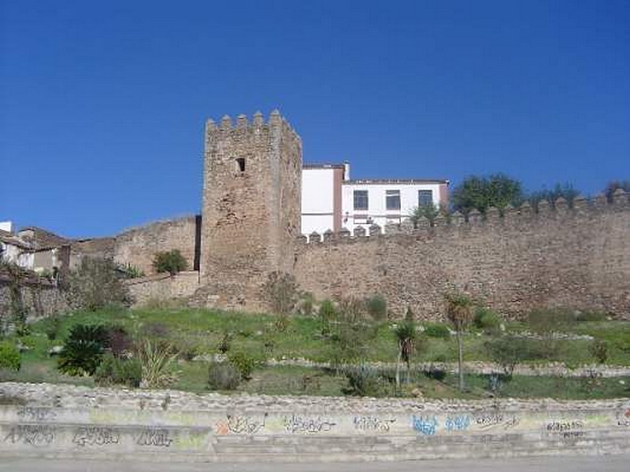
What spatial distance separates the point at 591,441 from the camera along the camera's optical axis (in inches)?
558

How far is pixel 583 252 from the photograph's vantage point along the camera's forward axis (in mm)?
24438

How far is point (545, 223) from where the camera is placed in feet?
83.4

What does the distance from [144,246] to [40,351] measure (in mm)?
14680

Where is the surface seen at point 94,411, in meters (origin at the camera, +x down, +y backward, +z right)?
(2.91, -12.66, -3.65)

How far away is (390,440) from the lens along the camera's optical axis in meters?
13.1

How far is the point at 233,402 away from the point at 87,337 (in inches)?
227

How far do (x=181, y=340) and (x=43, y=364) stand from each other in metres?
4.10

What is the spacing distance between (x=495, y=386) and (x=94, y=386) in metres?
8.50

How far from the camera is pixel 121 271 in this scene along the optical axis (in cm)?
3144

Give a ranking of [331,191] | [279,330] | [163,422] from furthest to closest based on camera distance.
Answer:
[331,191], [279,330], [163,422]

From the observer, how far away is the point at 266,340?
2153 centimetres

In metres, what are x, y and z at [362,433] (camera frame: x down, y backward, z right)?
(3.39, -13.05, 0.81)

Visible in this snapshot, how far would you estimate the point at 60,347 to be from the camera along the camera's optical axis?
748 inches

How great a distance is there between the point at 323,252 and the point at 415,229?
3.68m

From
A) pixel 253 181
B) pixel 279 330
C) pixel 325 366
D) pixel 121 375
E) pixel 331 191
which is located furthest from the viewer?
pixel 331 191

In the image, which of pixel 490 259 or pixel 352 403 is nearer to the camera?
pixel 352 403

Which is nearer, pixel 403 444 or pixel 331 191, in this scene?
pixel 403 444

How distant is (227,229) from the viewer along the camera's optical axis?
2797 centimetres

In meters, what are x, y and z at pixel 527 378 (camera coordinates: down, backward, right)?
(3.38, -18.06, 5.02)

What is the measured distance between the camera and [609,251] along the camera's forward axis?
23953 mm

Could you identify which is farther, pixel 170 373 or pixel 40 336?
pixel 40 336

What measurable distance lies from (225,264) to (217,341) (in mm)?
6611
